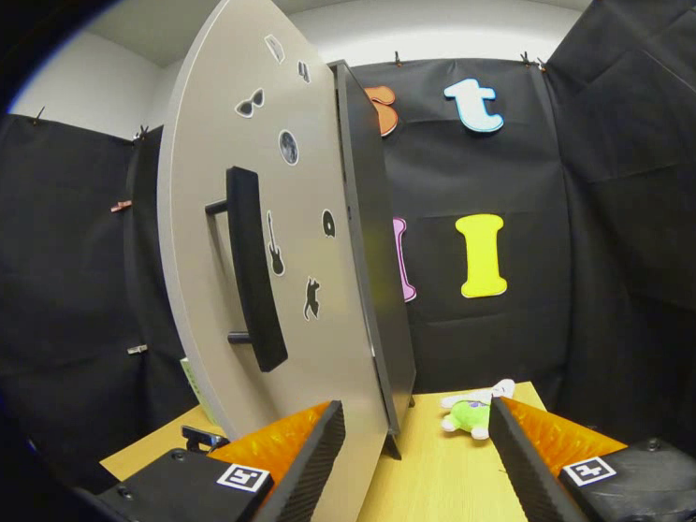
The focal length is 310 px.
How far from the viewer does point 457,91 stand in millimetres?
834

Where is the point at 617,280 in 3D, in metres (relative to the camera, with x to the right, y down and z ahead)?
(0.714, 0.056, 0.564)

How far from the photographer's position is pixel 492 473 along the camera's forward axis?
38.2 cm

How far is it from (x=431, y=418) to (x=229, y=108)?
0.794 meters

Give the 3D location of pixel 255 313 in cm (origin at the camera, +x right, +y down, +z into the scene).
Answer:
(-5.3, 3.3, 16.4)

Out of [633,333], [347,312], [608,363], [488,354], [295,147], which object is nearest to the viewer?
[295,147]

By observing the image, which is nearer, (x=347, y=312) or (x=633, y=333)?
(x=347, y=312)

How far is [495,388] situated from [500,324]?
0.310m

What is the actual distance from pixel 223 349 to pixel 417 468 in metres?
0.553

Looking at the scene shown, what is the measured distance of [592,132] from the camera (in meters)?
0.573

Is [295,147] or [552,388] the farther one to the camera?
[552,388]

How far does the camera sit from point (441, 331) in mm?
904

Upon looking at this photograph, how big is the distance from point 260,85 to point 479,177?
79.4 cm

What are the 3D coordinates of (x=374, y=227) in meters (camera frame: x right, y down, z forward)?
(0.048, -0.069, 0.545)

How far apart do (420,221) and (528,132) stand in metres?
0.520

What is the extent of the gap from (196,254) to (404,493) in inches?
22.65

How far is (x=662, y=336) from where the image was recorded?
15.00 inches

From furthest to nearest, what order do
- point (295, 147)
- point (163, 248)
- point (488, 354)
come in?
point (488, 354)
point (295, 147)
point (163, 248)

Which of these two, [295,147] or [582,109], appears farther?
[582,109]

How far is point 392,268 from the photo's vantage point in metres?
0.649

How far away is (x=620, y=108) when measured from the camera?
0.426 m

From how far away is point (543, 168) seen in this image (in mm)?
784

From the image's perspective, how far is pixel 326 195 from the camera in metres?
0.381
